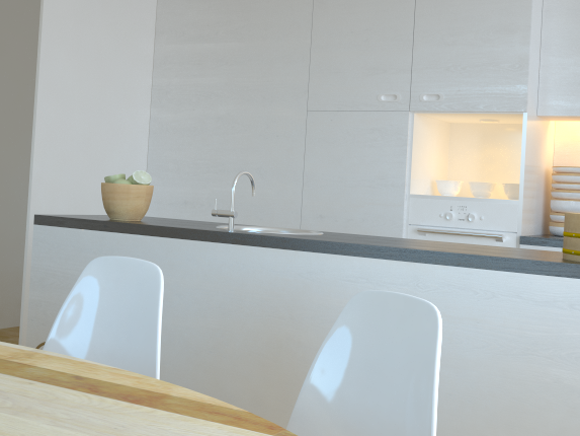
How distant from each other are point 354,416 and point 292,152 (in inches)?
124

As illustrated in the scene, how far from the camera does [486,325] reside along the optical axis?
8.63 ft

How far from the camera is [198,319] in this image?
312cm

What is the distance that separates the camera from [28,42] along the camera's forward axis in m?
6.35

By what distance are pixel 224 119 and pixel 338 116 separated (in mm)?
743

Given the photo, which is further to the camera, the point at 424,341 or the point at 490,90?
the point at 490,90

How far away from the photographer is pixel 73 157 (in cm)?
492

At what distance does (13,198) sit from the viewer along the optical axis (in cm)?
634

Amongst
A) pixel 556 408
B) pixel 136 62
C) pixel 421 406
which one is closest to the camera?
pixel 421 406

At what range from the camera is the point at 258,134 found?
510cm

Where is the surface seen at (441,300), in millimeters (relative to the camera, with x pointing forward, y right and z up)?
(2696, 448, -242)

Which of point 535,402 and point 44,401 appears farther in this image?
point 535,402

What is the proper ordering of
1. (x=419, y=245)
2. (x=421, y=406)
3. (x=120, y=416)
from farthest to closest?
(x=419, y=245), (x=421, y=406), (x=120, y=416)

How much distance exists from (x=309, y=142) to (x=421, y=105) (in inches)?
26.5

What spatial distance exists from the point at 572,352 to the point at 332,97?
2.63 m

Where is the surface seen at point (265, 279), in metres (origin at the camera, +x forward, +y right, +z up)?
(2.99, -0.08, -0.20)

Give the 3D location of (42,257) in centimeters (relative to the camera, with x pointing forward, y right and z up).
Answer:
(349, -97, -15)

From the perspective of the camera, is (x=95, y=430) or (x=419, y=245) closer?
(x=95, y=430)

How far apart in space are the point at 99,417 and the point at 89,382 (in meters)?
0.24

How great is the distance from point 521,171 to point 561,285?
6.41ft

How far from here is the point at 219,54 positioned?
5.24 meters

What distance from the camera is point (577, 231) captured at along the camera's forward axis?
263 cm

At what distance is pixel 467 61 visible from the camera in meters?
4.51
